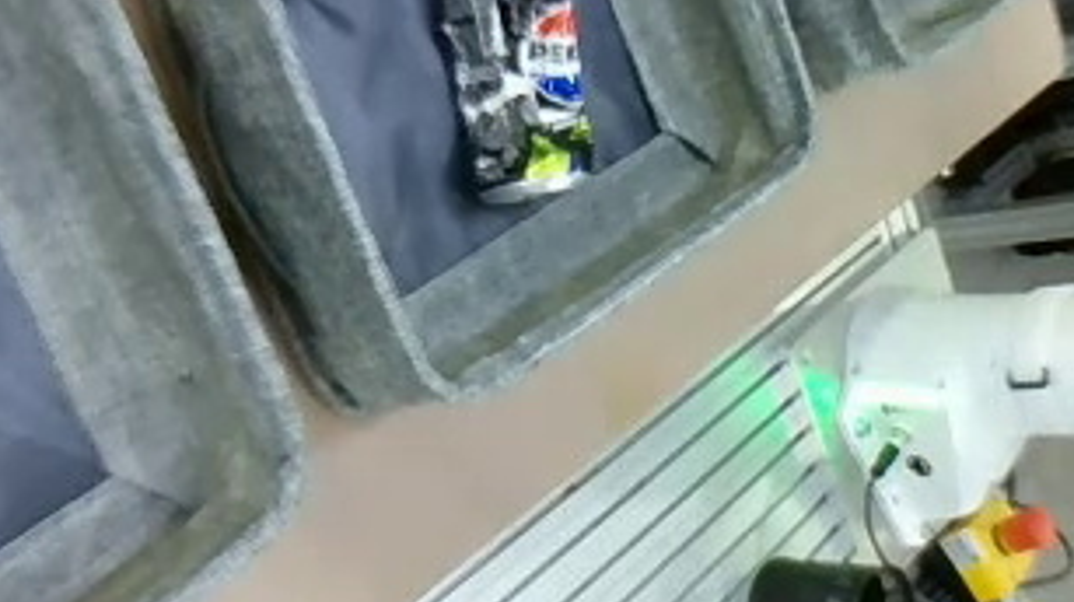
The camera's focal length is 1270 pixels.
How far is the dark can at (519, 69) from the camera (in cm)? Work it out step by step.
Real size: about 5.7 cm
Opposite edges: (455, 80), (579, 59)
Size in pixels = sqrt((579 - 455)^2 + (80 - 59)^2) = 126 px
Distance = focal length * real size / size in pixels = 1270 * 5.7 / 126 = 57.5 cm
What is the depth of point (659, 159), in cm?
65.2
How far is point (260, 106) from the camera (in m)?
0.43
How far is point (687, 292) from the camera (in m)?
0.68
